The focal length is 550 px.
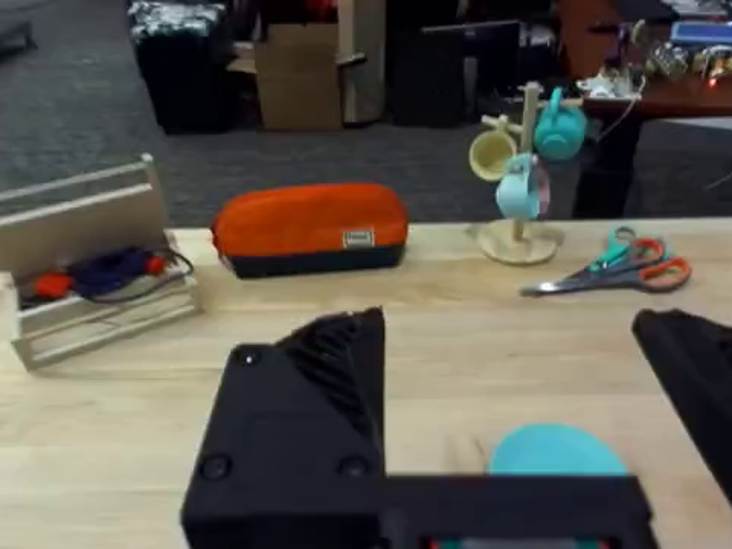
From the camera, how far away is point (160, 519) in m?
0.445

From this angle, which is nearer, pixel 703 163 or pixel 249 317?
pixel 249 317

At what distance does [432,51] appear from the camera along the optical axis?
3081 millimetres

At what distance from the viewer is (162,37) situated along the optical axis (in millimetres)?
3008

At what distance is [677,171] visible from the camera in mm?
2701

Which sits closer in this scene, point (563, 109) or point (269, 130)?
point (563, 109)

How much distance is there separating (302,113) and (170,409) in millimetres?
2915

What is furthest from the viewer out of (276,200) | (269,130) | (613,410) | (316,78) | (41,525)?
(269,130)

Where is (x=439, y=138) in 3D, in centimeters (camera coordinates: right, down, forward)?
(42.5, -78.0, 316.9)

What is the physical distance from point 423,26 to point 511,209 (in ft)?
9.979

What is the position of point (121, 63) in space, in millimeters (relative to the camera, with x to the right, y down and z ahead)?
(-1969, -1703, 4564)

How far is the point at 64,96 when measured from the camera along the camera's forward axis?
3968 millimetres

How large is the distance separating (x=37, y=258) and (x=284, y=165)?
94.45 inches

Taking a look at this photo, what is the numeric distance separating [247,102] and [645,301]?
11.323 ft

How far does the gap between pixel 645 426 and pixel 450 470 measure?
18.5cm

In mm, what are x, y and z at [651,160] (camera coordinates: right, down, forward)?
(1466, -582, 2803)

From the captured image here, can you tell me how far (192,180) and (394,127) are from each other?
1.208m

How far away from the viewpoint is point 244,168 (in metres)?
2.946

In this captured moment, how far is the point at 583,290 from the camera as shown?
2.136 feet

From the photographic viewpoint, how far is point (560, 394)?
1.732 feet

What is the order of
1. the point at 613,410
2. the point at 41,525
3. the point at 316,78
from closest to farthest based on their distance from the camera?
the point at 41,525
the point at 613,410
the point at 316,78

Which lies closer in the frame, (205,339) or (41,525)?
(41,525)

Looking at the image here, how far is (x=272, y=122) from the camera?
3.291m
